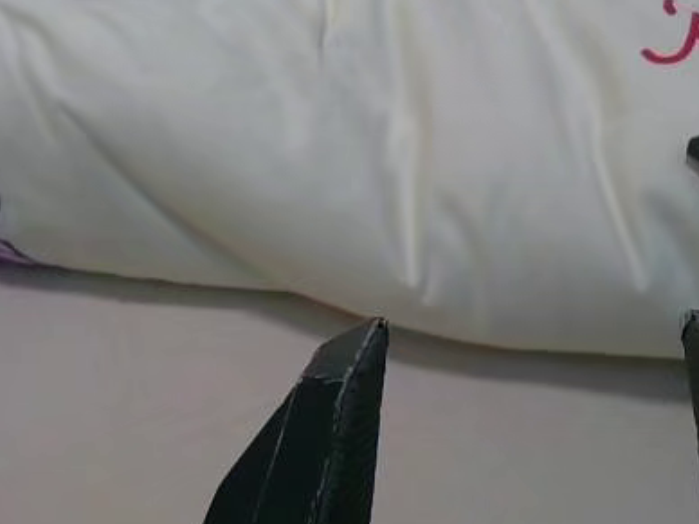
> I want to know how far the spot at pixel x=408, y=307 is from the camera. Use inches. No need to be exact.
10 inches
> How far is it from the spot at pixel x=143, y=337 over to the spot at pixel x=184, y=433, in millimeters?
43 millimeters
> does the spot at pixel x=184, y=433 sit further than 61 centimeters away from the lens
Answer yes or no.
no
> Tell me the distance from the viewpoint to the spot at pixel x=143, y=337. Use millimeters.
279 millimeters
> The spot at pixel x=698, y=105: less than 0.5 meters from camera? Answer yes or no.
yes
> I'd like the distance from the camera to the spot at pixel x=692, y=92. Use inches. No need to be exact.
10 inches
